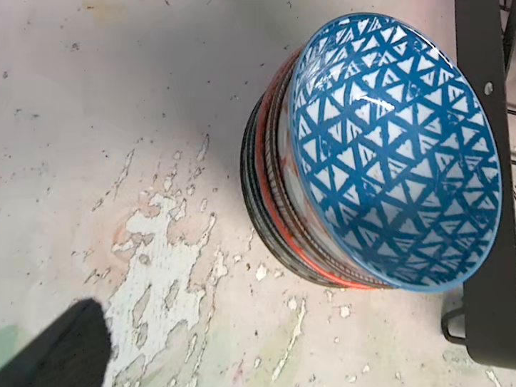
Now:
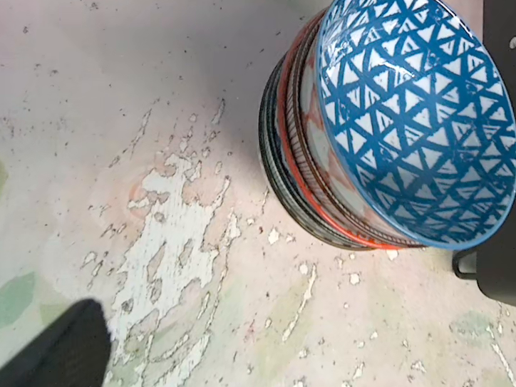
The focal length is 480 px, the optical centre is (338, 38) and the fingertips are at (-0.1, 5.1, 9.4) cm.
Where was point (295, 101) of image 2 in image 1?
[272, 145]
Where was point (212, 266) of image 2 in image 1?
[199, 307]
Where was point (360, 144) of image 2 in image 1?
[343, 180]
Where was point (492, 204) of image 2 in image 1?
[475, 239]
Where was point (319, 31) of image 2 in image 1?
[295, 73]
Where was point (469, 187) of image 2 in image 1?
[452, 221]
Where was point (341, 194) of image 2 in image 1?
[320, 239]
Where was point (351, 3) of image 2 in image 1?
[327, 42]
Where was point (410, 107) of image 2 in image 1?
[393, 139]
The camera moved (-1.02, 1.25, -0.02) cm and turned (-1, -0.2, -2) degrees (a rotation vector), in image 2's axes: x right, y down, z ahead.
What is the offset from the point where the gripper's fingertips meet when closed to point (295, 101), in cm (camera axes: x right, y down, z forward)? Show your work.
In image 1: (272, 145)
Lens distortion: small, but non-square pixels can throw off triangulation
Depth by eye ≈ 20.5 cm
Right of the camera ≈ -1.8 cm
Down from the camera ≈ 2.5 cm
From the fingertips = (right, down, depth) − fingertips = (-1.8, 2.5, 20.5) − (-0.1, 5.1, 9.4) = (-1.7, -2.6, 11.1) cm
Between the fingers? no
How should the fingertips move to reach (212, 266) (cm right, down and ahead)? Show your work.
In image 1: (199, 307)
Lens distortion: small, but non-square pixels can throw off triangulation
Depth by eye ≈ 27.2 cm
Right of the camera ≈ -7.1 cm
Down from the camera ≈ 12.0 cm
From the fingertips = (right, down, depth) − fingertips = (-7.1, 12.0, 27.2) − (-0.1, 5.1, 9.4) = (-7.0, 6.9, 17.8) cm
Between the fingers? no
